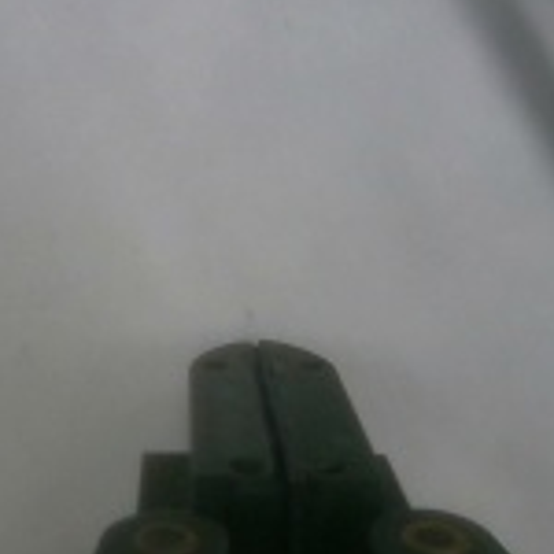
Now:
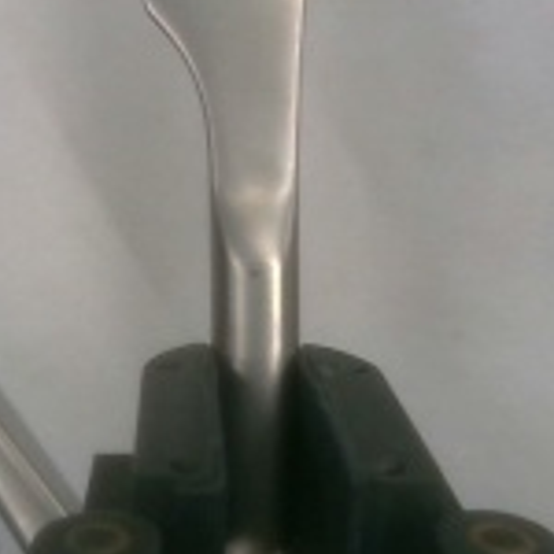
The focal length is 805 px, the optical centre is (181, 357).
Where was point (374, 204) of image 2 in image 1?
out of view
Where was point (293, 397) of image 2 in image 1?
on the gripper
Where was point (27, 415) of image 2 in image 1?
out of view
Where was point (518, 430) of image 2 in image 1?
out of view
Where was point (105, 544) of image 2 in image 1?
on the gripper
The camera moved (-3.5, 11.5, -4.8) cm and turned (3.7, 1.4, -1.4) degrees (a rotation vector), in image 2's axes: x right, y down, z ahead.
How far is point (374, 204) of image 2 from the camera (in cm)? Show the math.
Match in image 1: out of view, so can't triangulate
Depth ≈ 15.3 cm
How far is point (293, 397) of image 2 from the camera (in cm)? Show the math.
Match in image 1: it moves with the camera, so can't triangulate
Depth ≈ 9.4 cm
